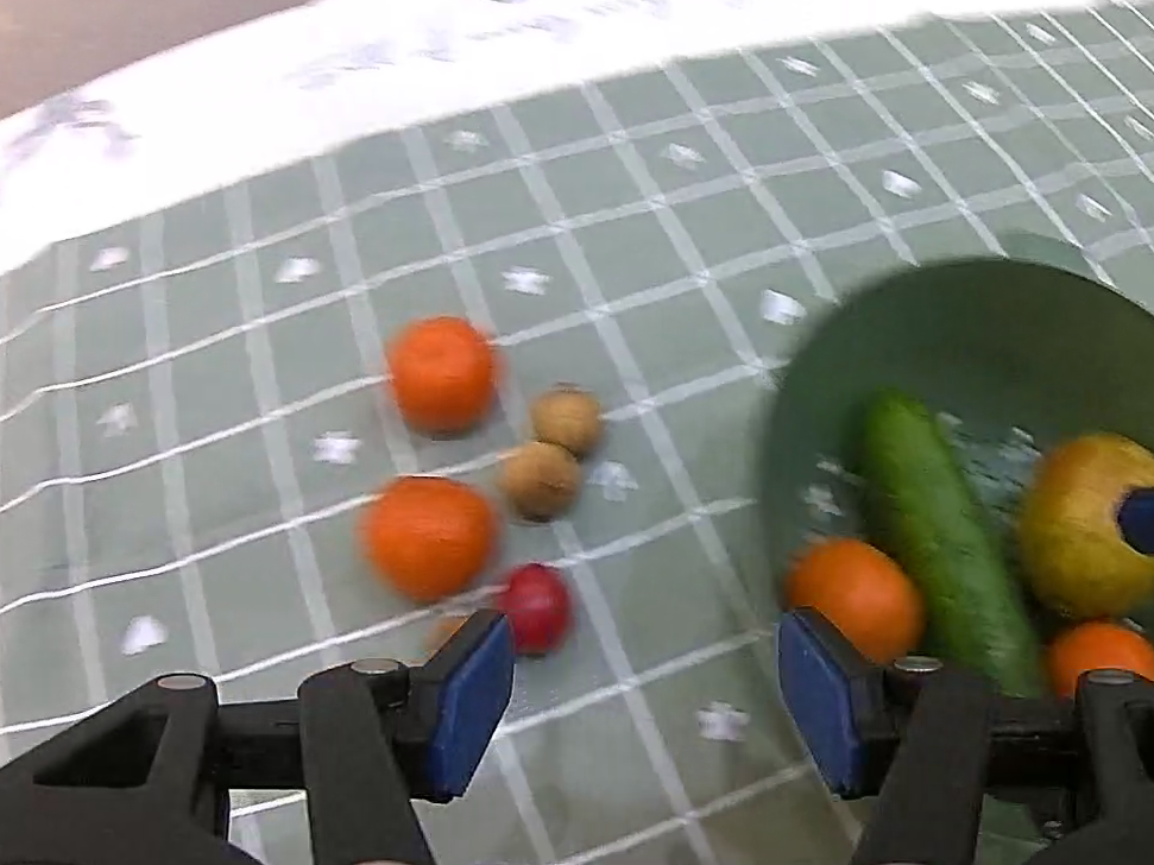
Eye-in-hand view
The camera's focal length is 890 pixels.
After rotating the photo 90 degrees clockwise, is the yellow fruit at pixel 1079,564 lower or higher than the small brown fruit at pixel 537,473?
lower
Suppose the yellow fruit at pixel 1079,564 and the small brown fruit at pixel 537,473 switched positions. On which side of the small brown fruit at pixel 537,473 would the yellow fruit at pixel 1079,564 then be, right or left?
left
